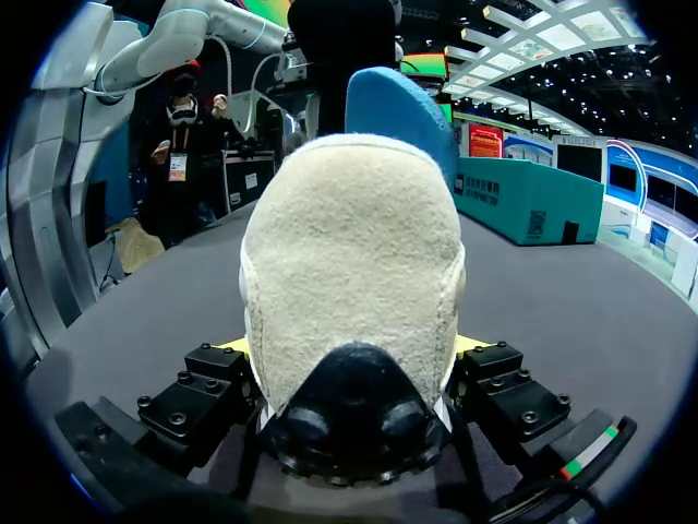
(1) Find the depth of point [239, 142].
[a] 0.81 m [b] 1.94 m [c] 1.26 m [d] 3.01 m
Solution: b
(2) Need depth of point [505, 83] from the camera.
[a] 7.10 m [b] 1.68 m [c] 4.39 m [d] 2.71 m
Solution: c
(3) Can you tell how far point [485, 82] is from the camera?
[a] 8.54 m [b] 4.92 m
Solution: b
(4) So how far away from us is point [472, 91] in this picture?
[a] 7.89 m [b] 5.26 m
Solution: b
